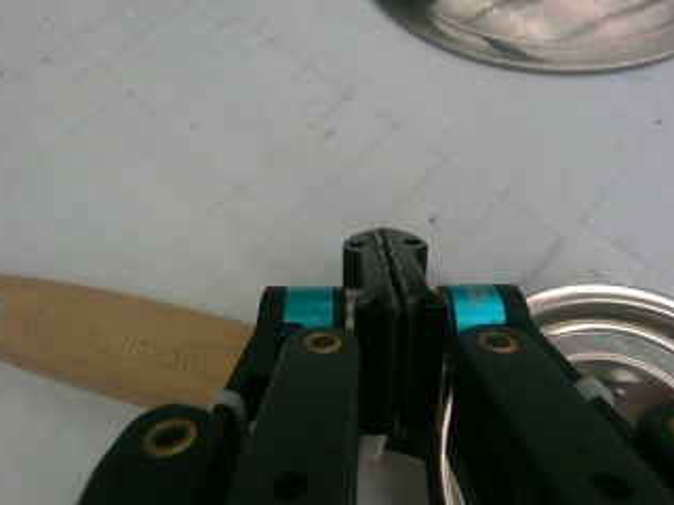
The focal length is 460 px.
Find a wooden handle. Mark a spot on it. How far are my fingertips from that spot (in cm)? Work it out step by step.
Where the fingertips would meet: pixel (368, 278), depth ≈ 11.2 cm
Wooden handle: pixel (85, 337), depth ≈ 10.6 cm
Forward = object depth - fingertip depth = 10.6 - 11.2 = -0.6 cm
Right of the fingertips ≈ -6.6 cm
Down from the fingertips ≈ 1.3 cm
Straight-line distance = sqrt(forward^2 + right^2 + down^2) = sqrt((-0.6)^2 + (-6.6)^2 + 1.3^2) = 6.8 cm
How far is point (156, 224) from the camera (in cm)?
13.1
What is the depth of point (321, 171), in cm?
13.6
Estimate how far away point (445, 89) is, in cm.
14.6
